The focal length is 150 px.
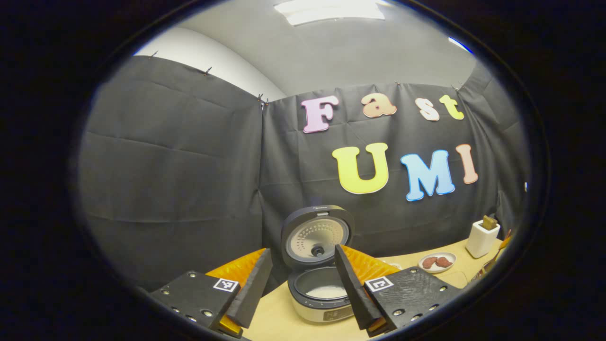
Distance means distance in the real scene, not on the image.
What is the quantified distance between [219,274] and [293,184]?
0.929 meters

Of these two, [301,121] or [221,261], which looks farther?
[301,121]

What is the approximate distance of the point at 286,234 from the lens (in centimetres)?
39.0

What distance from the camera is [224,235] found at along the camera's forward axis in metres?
0.738

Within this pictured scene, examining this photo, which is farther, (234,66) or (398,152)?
(234,66)

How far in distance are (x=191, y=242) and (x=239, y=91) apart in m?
1.365

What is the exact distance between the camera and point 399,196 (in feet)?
2.500

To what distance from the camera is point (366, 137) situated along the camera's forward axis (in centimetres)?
92.6

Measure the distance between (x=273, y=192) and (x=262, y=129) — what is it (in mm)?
650

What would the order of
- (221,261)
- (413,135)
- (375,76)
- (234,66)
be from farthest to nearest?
(375,76), (234,66), (413,135), (221,261)

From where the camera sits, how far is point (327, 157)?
98.2 centimetres

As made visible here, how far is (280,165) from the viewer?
3.567 feet

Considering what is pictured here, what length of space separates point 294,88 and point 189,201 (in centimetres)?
337.8

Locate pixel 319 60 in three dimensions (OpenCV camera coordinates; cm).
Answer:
(30.6, -235.2, 205.7)

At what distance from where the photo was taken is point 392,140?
85.5cm

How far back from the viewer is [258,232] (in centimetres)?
96.4

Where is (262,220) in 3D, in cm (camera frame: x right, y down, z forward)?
(-29.4, 39.6, 102.3)
